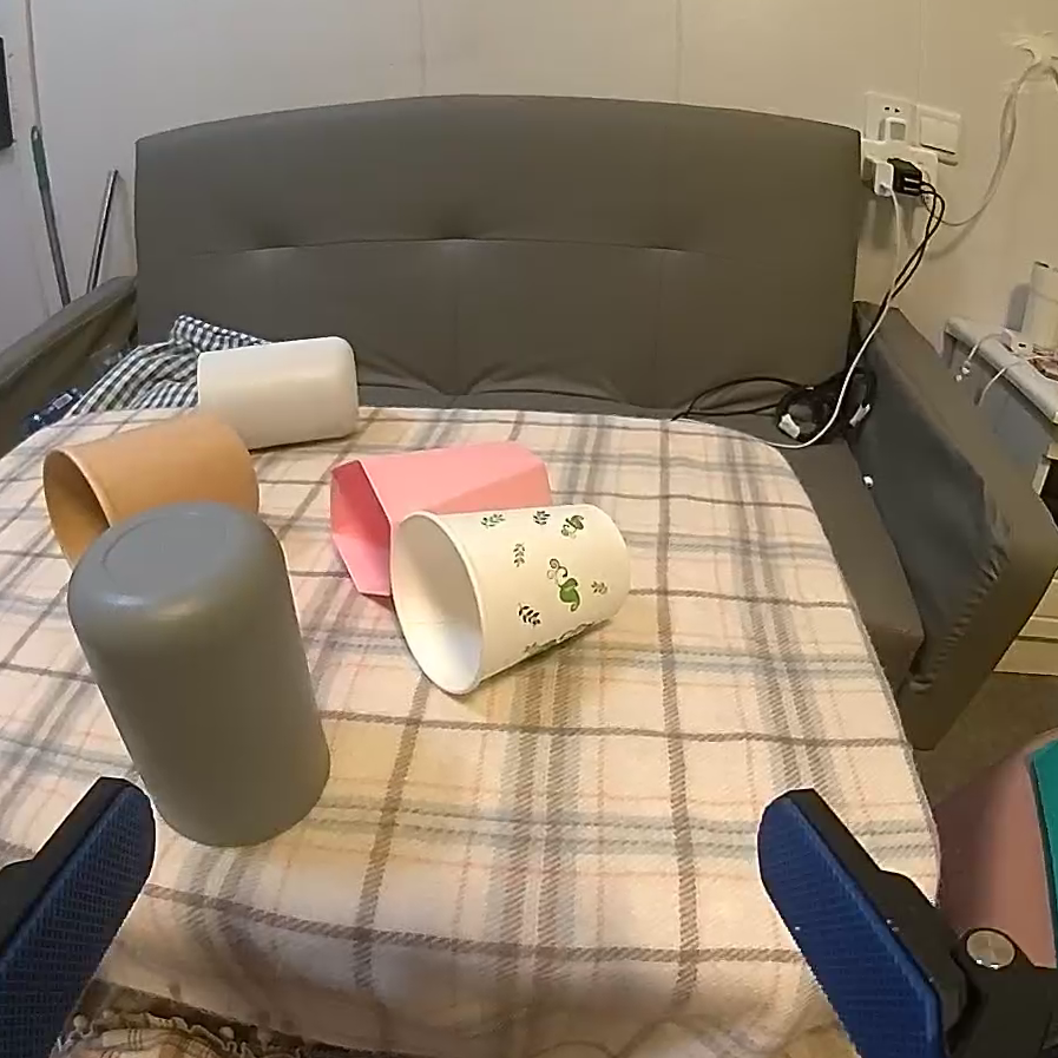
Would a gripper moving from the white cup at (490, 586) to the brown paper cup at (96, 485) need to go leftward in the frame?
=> yes
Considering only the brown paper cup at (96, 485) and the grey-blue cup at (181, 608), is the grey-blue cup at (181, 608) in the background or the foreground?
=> the foreground
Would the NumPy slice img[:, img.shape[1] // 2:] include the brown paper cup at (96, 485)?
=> no
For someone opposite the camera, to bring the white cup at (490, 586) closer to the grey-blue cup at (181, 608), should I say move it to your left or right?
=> right
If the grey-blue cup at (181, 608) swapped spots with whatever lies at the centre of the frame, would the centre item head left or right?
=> left
